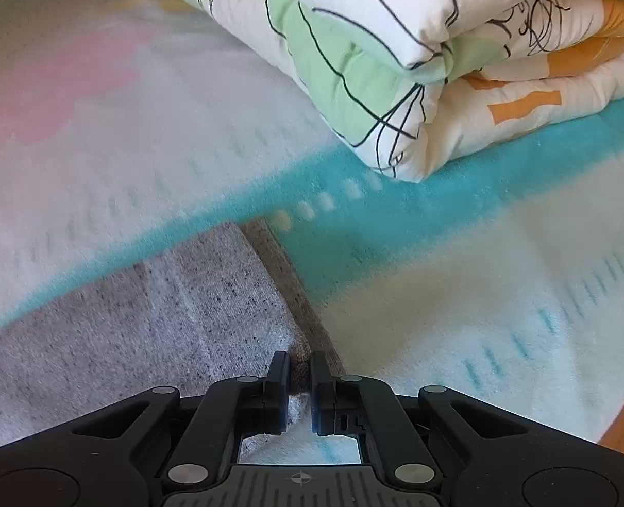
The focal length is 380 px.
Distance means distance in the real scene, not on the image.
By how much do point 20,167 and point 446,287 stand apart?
0.405m

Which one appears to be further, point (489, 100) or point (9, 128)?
point (9, 128)

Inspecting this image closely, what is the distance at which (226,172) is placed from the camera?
11.17 inches

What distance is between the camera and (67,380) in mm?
198

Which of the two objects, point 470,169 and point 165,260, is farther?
point 470,169

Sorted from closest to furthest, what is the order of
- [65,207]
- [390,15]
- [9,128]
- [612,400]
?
[390,15] → [612,400] → [65,207] → [9,128]

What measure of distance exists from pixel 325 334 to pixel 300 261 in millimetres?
51

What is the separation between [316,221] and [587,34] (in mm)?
287

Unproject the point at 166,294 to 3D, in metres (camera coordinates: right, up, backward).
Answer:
(-0.091, -0.025, -0.228)

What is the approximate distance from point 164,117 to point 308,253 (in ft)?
0.654

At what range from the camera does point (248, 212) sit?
264 millimetres

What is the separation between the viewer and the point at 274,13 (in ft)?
0.828

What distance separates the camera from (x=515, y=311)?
231mm

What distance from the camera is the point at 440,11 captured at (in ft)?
0.439

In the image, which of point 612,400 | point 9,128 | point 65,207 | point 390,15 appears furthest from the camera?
point 9,128

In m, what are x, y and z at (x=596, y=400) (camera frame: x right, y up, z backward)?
(0.201, -0.101, -0.198)

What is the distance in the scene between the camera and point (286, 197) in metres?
0.271

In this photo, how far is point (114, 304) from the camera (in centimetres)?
22.5

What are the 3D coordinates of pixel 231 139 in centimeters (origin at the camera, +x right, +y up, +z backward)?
(-6.6, 9.4, -30.2)

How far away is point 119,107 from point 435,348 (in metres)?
0.359

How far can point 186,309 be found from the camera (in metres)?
0.222

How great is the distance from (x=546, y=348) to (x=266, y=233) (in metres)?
0.207

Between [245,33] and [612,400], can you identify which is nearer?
[612,400]
